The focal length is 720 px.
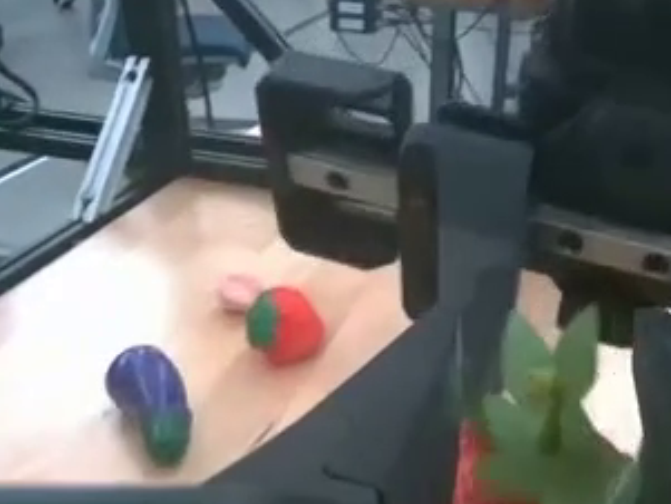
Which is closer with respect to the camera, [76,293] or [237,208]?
[76,293]

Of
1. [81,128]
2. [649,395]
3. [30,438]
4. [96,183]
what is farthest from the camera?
[81,128]

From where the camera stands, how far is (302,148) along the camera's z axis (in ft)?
0.610

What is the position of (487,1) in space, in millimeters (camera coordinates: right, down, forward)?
(386, -641, 1793)

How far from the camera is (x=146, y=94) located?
0.671 metres

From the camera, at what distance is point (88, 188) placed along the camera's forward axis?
2.104 ft

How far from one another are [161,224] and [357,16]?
165.5 cm

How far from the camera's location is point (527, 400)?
11.1 centimetres

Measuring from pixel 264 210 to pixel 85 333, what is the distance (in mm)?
200

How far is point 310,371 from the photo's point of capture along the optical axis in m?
0.447

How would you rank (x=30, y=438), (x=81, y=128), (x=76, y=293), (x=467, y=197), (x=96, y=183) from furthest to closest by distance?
(x=81, y=128) > (x=96, y=183) > (x=76, y=293) > (x=30, y=438) > (x=467, y=197)

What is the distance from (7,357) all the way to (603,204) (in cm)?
41.0

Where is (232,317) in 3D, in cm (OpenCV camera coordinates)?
(-6.5, 4.3, 50.2)

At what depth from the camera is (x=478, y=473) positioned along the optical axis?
108mm

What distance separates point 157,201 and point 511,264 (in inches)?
21.86

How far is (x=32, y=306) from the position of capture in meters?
0.523

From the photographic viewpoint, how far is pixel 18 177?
2770 mm

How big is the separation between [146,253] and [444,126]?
1.506 ft

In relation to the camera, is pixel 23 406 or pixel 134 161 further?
pixel 134 161

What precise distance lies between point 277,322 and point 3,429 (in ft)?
0.491

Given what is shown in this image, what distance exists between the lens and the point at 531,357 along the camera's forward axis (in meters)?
0.116

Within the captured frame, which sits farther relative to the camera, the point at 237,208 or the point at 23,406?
the point at 237,208

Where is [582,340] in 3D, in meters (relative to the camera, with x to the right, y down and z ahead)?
(0.039, 0.014, 0.111)
